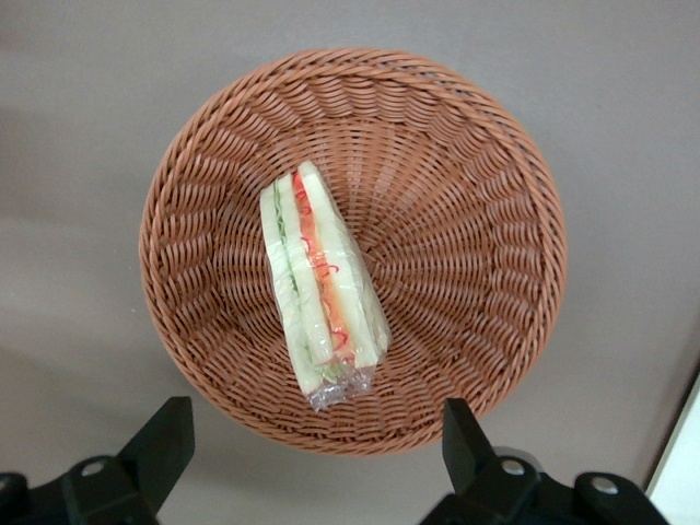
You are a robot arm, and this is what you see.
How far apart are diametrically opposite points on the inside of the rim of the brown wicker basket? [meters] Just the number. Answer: 0.274
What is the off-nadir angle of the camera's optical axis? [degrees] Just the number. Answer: 16
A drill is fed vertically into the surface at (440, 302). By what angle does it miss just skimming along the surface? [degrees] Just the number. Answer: 87
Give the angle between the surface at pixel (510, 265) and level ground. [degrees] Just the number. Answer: 64
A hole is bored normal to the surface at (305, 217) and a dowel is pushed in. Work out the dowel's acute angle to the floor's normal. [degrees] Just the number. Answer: 46
